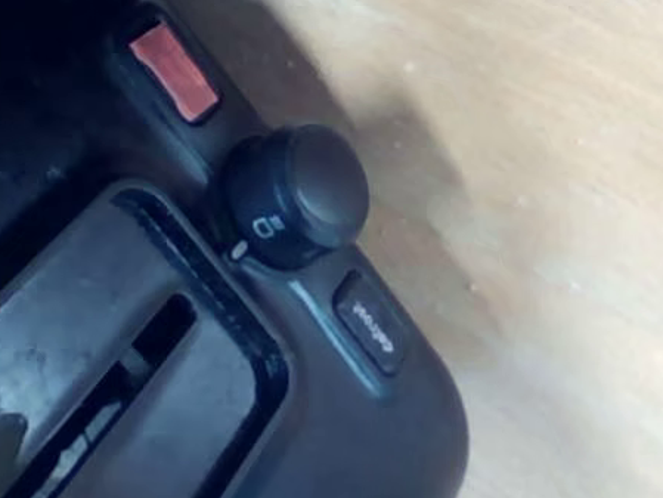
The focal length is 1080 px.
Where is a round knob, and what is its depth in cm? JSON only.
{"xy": [293, 170], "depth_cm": 27.4}
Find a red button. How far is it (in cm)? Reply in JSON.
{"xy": [161, 52], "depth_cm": 28.1}
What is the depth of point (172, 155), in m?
0.275
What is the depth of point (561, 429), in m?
0.369
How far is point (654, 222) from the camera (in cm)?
30.9
